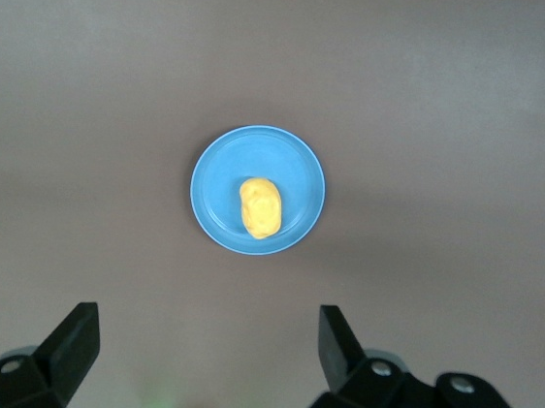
Question: Is the potato at [260, 206] small enough across to fit a 0.034 m opening? True or false?
Answer: false

Question: What depth does the camera see the potato at [260, 206] at (metres)?
Answer: 0.532 m

Question: Looking at this picture, how long is the potato at [260, 206] (metres)?
Answer: 0.089 m

Question: What's the depth to the plate at [215, 170] (metres)?
Answer: 0.557 m

